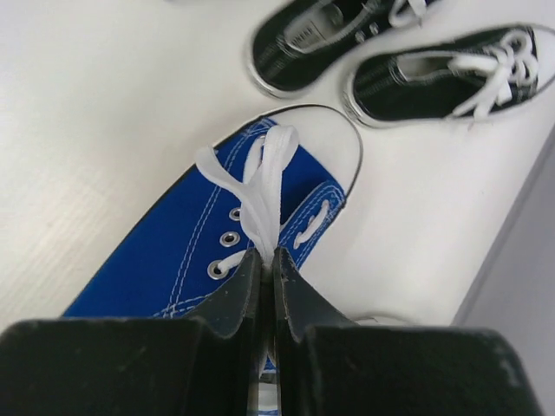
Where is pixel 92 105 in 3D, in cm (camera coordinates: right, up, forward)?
(-14.0, 8.0, 25.5)

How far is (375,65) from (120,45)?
0.200 m

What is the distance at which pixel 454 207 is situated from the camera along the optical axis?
359mm

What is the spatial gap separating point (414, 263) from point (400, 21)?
22.4 centimetres

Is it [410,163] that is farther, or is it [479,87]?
[410,163]

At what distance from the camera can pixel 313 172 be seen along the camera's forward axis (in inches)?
8.05

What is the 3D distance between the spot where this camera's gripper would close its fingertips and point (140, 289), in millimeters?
66

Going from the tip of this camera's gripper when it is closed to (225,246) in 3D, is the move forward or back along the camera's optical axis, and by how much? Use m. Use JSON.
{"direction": "forward", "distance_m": 0.025}

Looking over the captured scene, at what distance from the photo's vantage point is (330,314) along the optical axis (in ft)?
0.263

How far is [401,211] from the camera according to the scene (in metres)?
0.339

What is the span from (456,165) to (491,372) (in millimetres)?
376

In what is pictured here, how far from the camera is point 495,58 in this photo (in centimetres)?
27.2

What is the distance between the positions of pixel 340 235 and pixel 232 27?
20.6 centimetres

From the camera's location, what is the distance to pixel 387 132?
33.3cm

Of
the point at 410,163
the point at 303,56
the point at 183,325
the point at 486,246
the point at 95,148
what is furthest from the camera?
the point at 486,246

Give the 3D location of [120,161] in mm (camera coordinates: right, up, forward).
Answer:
(-121, 38, 261)

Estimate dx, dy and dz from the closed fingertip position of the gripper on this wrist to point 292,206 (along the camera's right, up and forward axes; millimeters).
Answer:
(12, 22, 41)

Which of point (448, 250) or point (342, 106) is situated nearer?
point (342, 106)

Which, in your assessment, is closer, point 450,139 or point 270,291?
point 270,291

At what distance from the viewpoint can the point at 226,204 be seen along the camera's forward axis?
0.594 ft

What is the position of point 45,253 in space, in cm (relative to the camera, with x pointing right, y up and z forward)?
(-17.0, -3.1, 24.7)

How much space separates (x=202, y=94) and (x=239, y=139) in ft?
0.320

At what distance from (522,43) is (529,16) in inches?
4.82

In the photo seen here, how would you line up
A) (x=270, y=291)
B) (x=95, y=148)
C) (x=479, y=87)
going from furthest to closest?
(x=479, y=87) > (x=95, y=148) > (x=270, y=291)

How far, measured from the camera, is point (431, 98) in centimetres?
29.5

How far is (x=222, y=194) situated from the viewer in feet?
0.599

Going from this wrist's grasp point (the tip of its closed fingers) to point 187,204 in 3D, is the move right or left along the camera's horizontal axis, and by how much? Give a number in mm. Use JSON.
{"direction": "left", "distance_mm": 44}
